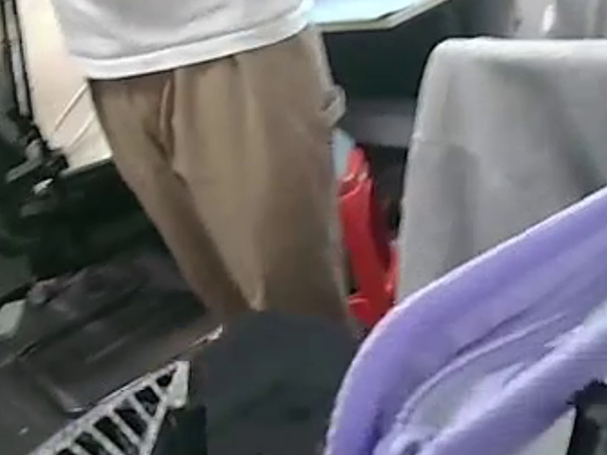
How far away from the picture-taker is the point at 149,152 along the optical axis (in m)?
1.21

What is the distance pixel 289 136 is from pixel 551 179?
46.7cm

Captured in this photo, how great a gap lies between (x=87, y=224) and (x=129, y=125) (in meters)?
0.96

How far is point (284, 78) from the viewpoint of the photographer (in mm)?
1080

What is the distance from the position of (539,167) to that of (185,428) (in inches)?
24.76

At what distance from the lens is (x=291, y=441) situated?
2.233 ft

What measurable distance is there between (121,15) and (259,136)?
24.3cm

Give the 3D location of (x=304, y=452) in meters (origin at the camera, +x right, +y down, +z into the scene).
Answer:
(0.001, 0.184, 0.663)

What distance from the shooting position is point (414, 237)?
0.80 meters

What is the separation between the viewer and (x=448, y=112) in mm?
744

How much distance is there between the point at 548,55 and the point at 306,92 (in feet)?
1.61

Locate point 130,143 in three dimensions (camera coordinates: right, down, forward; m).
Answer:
(-0.261, -0.127, 1.218)

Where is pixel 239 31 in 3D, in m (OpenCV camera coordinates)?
(-0.083, -0.255, 1.054)

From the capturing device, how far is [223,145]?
3.631ft

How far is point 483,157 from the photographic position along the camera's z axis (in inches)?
29.14

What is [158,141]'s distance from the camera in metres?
1.20

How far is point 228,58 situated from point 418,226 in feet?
1.35

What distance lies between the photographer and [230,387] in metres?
0.78
